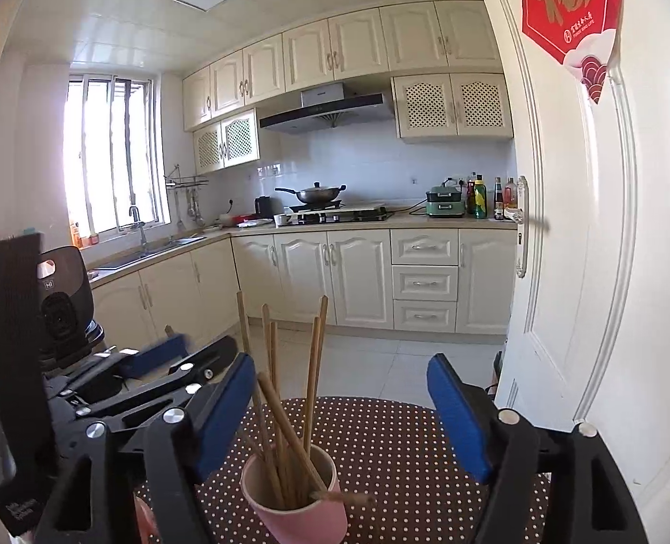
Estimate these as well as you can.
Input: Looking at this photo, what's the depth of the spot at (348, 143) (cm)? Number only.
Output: 209.5
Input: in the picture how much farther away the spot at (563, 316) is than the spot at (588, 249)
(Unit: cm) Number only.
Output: 9.1
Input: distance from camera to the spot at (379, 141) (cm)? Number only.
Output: 201.0
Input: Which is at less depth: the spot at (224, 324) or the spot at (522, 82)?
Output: spot at (522, 82)
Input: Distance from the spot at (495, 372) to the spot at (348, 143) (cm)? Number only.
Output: 182.5
